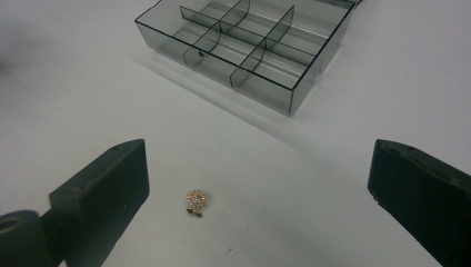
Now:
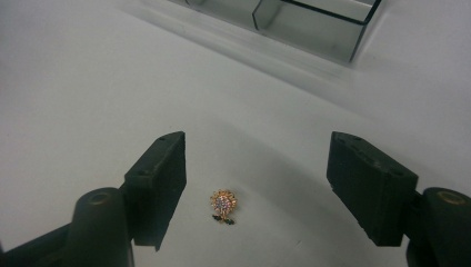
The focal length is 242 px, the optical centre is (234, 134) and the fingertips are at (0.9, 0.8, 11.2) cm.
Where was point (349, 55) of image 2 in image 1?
[287, 109]
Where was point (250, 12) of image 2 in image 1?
[228, 75]
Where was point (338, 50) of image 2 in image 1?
[283, 106]
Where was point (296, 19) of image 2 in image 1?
[256, 83]
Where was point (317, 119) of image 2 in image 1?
[266, 149]
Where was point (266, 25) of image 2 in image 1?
[238, 85]
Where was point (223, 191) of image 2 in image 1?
[197, 190]
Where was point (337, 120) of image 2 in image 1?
[280, 151]
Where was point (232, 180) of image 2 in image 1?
[204, 184]
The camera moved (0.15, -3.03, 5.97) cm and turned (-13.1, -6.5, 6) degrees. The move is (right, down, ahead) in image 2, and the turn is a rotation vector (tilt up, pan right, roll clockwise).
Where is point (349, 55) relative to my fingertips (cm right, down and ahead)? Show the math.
Match in image 1: (287, 109)
Lens distortion: small
Corrected for the turn = (287, 109) rotated by (13.1, 6.5, -6) degrees = (314, 41)
Disparity in x = 314 − 349 = -35 px
Pixels from centre = 314 − 234 = 80 px
Depth = (focal length × move right − pixels from centre × move ahead) ÷ disparity = (242 × 0.15 − 80 × 5.97) ÷ (-35) = (36.3 − 477.6) ÷ (-35) = -441.3 ÷ (-35) = 12.6 cm
Right of the camera = (x − centre x) × depth ÷ focal length = (349 − 234) × 12.6 ÷ 242 = 6.0 cm
Down from the camera = (y − centre y) × depth ÷ focal length = (55 − 134) × 12.6 ÷ 242 = -4.1 cm
Offset = (right, down, depth) − fingertips = (6.0, -4.1, 12.6) − (0.9, 0.8, 11.2) = (5.1, -4.9, 1.4) cm
Between the fingers? no
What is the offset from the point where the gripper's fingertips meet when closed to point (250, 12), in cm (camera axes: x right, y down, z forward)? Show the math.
Match in image 1: (228, 75)
Lens distortion: small
Corrected for the turn = (228, 75) rotated by (13.1, 6.5, -6) degrees = (246, 11)
Disparity in x = 246 − 250 = -4 px, too small to triangulate
Estimated depth ≈ 16.6 cm
Right of the camera = (x − centre x) × depth ÷ focal length = (250 − 234) × 16.6 ÷ 242 = 1.1 cm
Down from the camera = (y − centre y) × depth ÷ focal length = (12 − 134) × 16.6 ÷ 242 = -8.4 cm
Offset = (right, down, depth) − fingertips = (1.1, -8.4, 16.6) − (0.9, 0.8, 11.2) = (0.2, -9.2, 5.4) cm
Between the fingers? no
